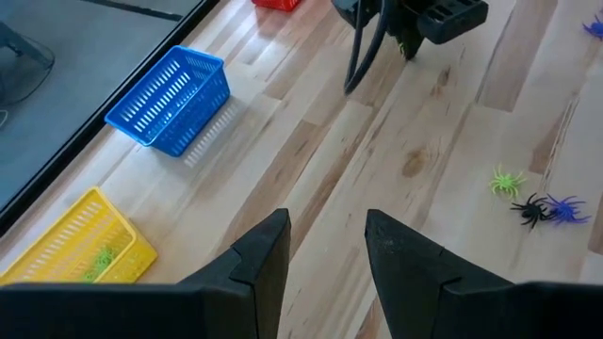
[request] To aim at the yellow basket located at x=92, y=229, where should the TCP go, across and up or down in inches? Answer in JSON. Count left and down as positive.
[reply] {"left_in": 10.6, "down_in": 5.4}
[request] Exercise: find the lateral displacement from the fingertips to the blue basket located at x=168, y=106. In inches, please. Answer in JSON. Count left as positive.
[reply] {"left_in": 8.8}
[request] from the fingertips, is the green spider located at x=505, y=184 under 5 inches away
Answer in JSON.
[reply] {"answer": false}
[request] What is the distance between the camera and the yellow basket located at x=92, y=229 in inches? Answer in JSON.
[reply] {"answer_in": 14.6}
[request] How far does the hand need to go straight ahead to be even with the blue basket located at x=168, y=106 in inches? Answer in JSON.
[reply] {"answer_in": 15.2}
